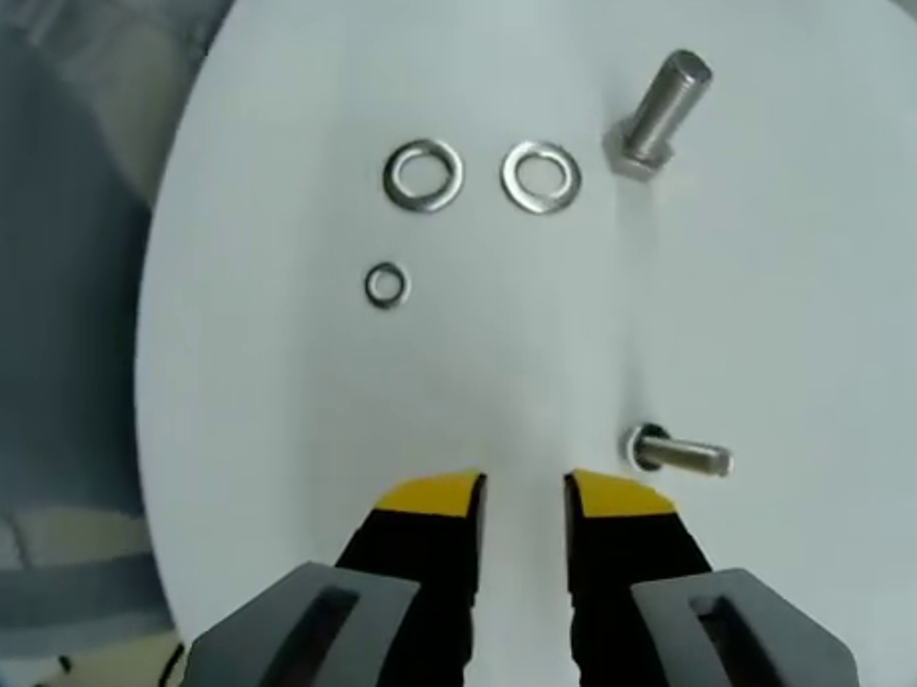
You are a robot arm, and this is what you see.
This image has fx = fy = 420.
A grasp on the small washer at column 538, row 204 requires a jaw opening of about 0.035m.
